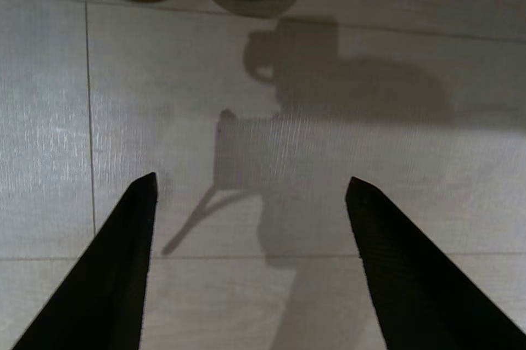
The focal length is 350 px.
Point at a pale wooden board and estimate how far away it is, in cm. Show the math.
Pixel: (435, 116)
Endpoints: (333, 27), (333, 253)
Apparent size = 253 - 27 = 226 px
True size: about 18.7 cm
Distance from the camera = focal length * true size / apparent size = 350 * 18.7 / 226 = 29.0 cm
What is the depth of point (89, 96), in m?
0.255
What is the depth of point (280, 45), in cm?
26.3
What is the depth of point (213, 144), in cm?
27.7
